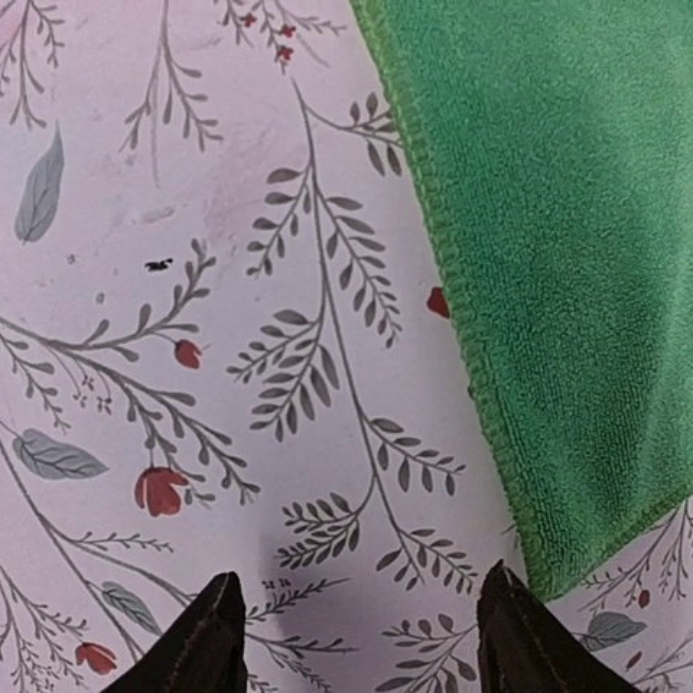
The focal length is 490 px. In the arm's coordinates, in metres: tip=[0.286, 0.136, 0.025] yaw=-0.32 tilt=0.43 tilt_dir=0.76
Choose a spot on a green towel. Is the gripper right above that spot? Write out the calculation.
Green towel: pixel (589, 140)
Spot straight below the gripper: (345, 554)
Gap right in the picture ≈ 0.065 m
Gap up in the picture ≈ 0.102 m
Picture right, in the arm's axes = (cos(yaw), sin(yaw)) = (cos(-0.32), sin(-0.32)) = (0.949, -0.315)
Picture up, in the arm's axes = (-sin(yaw), cos(yaw)) = (0.315, 0.949)
Move = gap right × picture right + gap up × picture up = 0.065 × (0.949, -0.315) + 0.102 × (0.315, 0.949) = (0.094, 0.076) m
Target = tip + move = (0.286, 0.136) + (0.094, 0.076) = (0.380, 0.212) m
Distance to move = √(0.094² + 0.076²) = 0.121 m
Lined up (within 0.02 m)? 0.121 ≥ 0.02, so no
